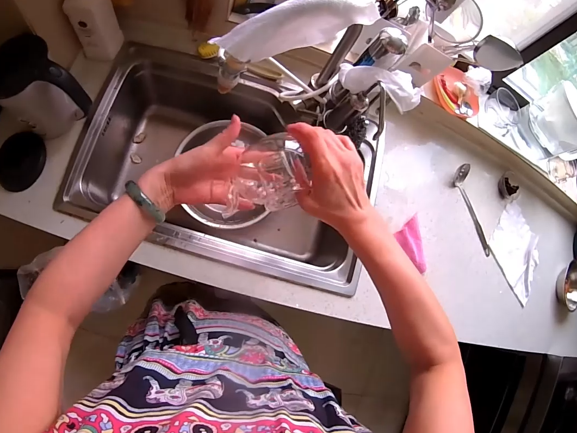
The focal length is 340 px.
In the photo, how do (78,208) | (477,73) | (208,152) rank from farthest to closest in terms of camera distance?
(477,73) → (78,208) → (208,152)

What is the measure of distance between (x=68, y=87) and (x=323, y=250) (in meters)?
0.731

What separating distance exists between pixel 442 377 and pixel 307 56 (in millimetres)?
735

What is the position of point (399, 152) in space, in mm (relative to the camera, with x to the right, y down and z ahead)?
(293, -165, 834)

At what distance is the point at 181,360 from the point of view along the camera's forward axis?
1.129ft

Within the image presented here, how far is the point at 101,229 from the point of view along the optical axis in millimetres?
334

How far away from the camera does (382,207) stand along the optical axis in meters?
0.768

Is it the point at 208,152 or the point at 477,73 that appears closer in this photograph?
the point at 208,152

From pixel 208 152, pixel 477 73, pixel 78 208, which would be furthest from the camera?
pixel 477 73

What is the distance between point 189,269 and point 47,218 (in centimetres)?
33.2

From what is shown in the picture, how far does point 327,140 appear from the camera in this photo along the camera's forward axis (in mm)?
376

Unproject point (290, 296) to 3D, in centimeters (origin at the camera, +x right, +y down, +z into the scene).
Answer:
(0.6, 16.6, 68.8)

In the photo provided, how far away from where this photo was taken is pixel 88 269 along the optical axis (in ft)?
1.036

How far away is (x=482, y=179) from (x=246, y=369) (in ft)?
2.876

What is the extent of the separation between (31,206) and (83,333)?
1090 millimetres

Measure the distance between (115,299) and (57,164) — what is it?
0.320 meters

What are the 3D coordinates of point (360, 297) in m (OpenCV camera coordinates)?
(0.163, 0.177, 0.718)

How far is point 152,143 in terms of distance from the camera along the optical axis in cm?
88.5

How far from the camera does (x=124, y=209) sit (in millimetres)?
352

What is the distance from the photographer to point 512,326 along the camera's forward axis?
838mm

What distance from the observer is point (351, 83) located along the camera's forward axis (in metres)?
0.555

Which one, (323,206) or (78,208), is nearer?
(323,206)
